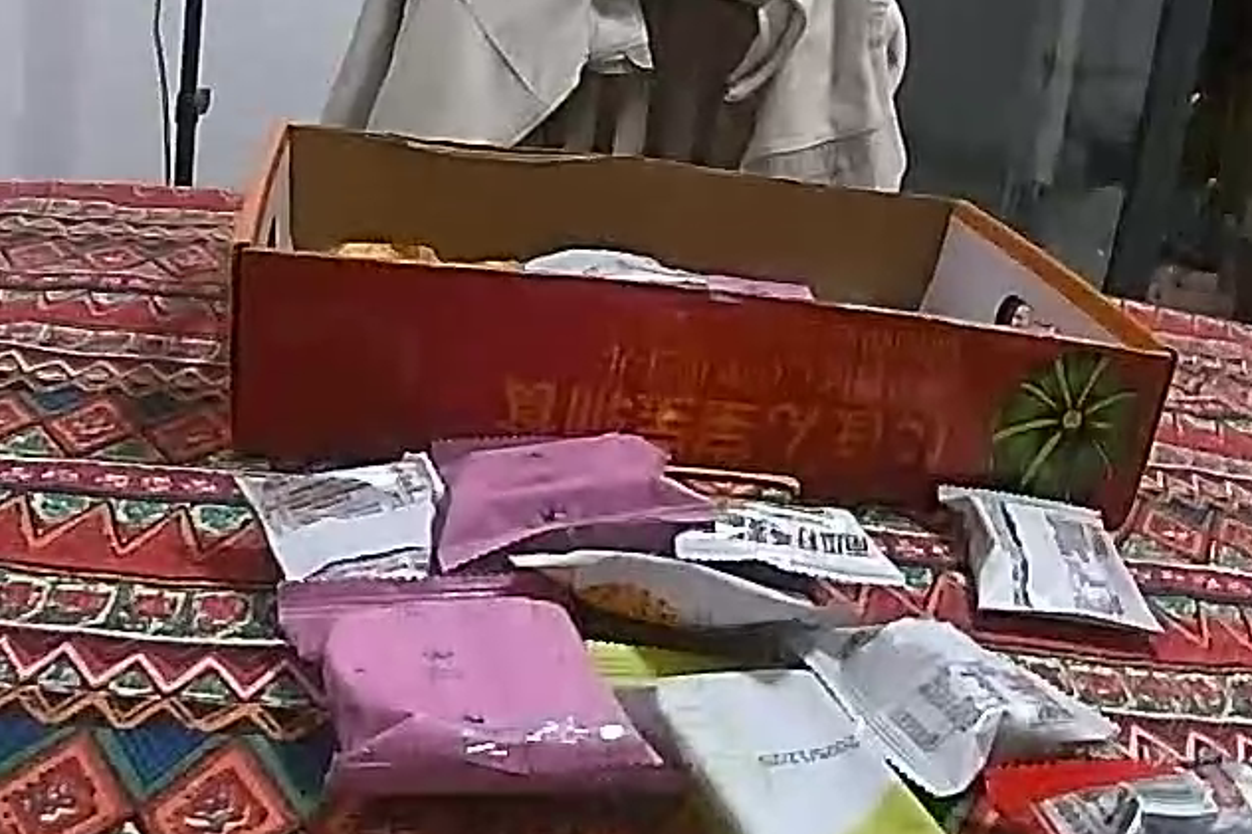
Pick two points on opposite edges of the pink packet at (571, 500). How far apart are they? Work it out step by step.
Actual span: about 6.8 cm
Endpoints: (443, 509), (694, 493)
Span in the image = sqrt((694 - 443)^2 + (509 - 493)^2) = 252 px
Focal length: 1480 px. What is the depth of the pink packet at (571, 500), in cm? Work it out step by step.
Distance from the camera = focal length * actual span / span in the image = 1480 * 6.8 / 252 = 39.9 cm
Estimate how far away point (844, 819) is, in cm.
29.6
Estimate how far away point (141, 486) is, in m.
0.443
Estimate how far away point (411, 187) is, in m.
0.640
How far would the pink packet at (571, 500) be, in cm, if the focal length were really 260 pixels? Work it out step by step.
Distance from the camera = focal length * actual span / span in the image = 260 * 6.8 / 252 = 7.0 cm
